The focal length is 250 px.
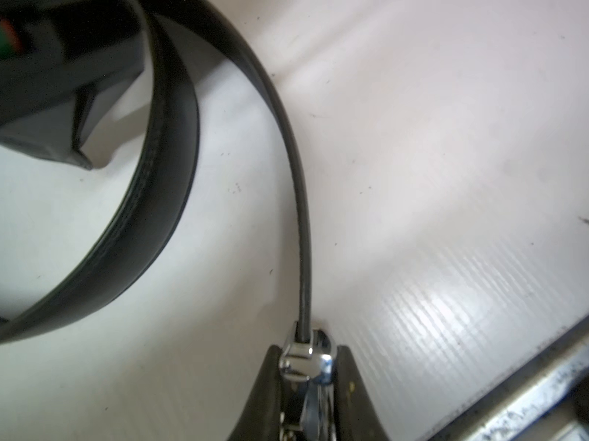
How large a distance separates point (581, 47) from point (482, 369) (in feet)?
0.477

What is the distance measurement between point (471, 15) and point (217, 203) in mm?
155

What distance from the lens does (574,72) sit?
106 millimetres

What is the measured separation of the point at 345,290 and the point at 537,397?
8.3cm

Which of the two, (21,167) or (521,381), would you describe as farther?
(21,167)

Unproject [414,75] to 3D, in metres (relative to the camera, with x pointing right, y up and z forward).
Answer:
(0.060, 0.067, 0.118)

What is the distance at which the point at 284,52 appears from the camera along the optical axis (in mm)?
131

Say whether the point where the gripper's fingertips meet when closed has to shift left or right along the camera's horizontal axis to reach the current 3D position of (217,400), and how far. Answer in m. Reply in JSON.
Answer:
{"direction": "left", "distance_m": 0.040}

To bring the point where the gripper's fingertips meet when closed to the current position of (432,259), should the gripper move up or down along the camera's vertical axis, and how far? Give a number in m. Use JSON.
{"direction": "up", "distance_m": 0.034}

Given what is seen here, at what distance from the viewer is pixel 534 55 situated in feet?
0.360

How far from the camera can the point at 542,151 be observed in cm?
10.4

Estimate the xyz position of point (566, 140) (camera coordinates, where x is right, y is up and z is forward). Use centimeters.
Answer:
(12.2, 3.3, 10.3)

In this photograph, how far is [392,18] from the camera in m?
0.124

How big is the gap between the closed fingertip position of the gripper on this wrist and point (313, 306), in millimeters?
21

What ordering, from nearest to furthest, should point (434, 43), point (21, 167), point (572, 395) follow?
point (572, 395)
point (434, 43)
point (21, 167)

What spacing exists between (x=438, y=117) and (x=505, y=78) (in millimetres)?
36

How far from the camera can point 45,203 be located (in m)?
0.142

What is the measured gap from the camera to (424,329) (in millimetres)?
103

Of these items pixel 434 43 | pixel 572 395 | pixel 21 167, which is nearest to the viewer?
pixel 572 395

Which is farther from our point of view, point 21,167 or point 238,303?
point 21,167

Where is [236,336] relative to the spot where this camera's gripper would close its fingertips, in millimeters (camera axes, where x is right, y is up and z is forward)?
(-32, 0, 21)

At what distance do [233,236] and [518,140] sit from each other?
13.9 cm

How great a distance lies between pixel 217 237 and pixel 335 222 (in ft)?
0.192

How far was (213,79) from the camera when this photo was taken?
0.447 ft

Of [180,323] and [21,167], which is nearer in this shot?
[180,323]

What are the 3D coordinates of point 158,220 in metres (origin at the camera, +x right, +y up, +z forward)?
(-0.061, 0.000, 0.117)

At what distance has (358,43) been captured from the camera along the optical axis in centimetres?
12.5
